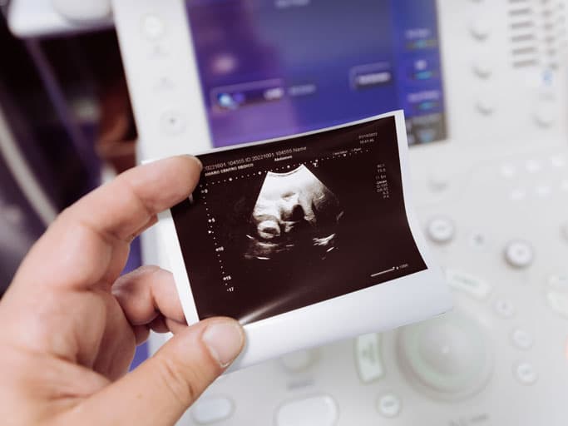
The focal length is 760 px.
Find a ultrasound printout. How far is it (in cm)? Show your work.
Pixel: (296, 221)
Endpoints: (186, 261), (401, 184)
Apparent size = √((401 − 186)² + (261 − 184)²) = 228 px
Actual size ≈ 9.3 cm
Depth = focal length × actual size ÷ apparent size = 760 × 9.3 ÷ 228 = 31.0 cm
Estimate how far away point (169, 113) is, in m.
0.375
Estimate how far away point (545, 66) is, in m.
0.412
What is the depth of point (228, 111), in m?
0.382
